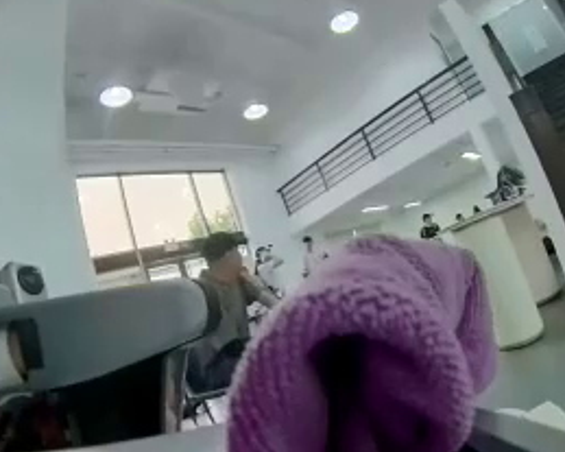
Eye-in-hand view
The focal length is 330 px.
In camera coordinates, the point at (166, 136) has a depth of 719 cm.
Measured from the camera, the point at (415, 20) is 597 cm away.
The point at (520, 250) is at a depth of 177 cm.
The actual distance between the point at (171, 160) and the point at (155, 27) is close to 299 cm.
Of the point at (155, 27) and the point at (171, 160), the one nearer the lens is the point at (155, 27).
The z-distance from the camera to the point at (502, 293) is 139 cm.
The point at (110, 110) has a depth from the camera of 603 cm.
